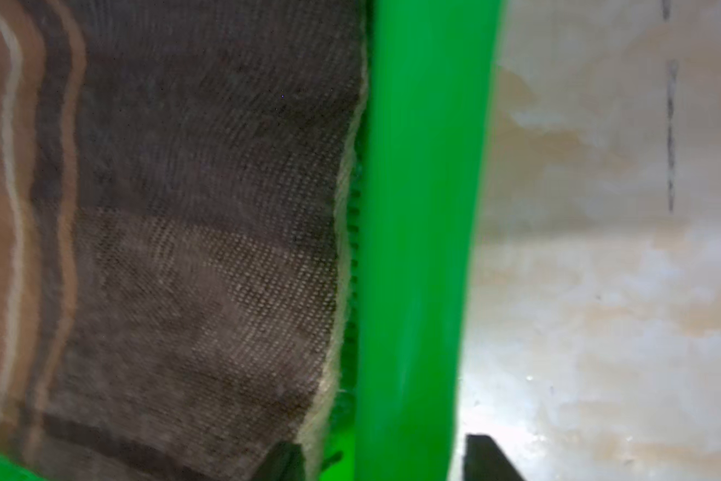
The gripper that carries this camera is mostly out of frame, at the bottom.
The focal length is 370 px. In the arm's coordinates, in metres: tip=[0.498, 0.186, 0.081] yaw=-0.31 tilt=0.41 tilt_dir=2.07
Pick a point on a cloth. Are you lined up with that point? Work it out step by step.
Cloth: pixel (107, 95)
Where the gripper would land: (421, 359)
Offset right in the image: about -0.097 m
Offset up in the image: about 0.095 m
Image right, in the arm's axes = (cos(yaw), sin(yaw)) = (cos(-0.31), sin(-0.31)) = (0.952, -0.305)
Image up, in the arm's axes = (-sin(yaw), cos(yaw)) = (0.305, 0.952)
Move = offset right * image right + offset up * image up = -0.097 * (0.952, -0.305) + 0.095 * (0.305, 0.952) = (-0.063, 0.120) m
New position = tip + move = (0.498, 0.186) + (-0.063, 0.120) = (0.435, 0.306) m
Distance to move = sqrt((-0.063)^2 + 0.120^2) = 0.136 m
Lined up (within 0.02 m)? 0.136 >= 0.02, so no
